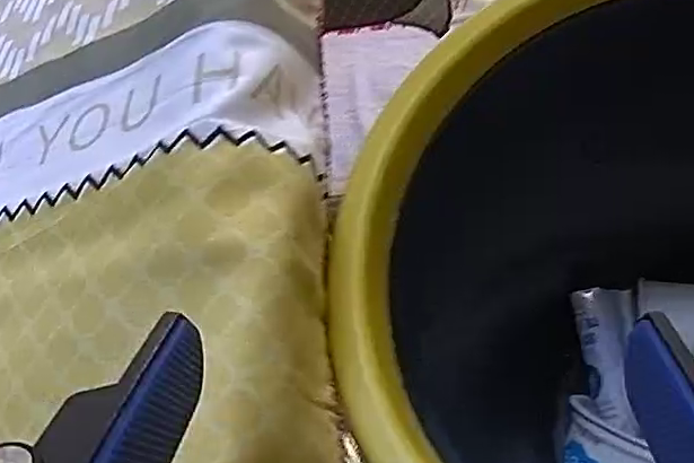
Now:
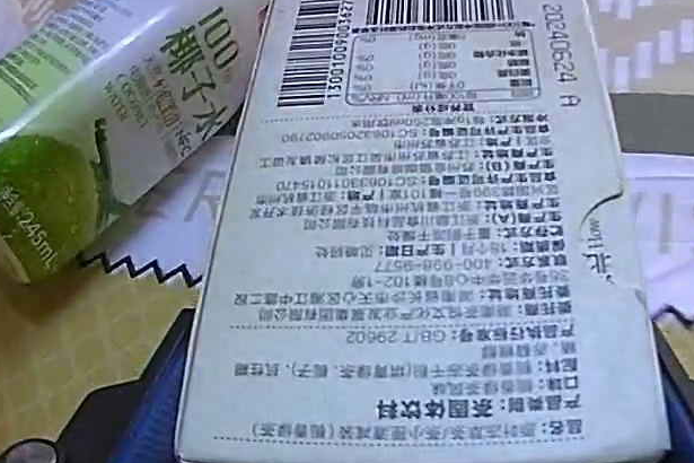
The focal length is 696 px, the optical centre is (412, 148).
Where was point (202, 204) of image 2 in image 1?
out of view
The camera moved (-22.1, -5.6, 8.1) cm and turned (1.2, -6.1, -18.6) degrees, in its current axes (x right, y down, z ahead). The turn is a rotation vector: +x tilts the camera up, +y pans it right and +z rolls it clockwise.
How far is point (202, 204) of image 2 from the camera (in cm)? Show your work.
Match in image 1: out of view, so can't triangulate
Depth ≈ 19.8 cm
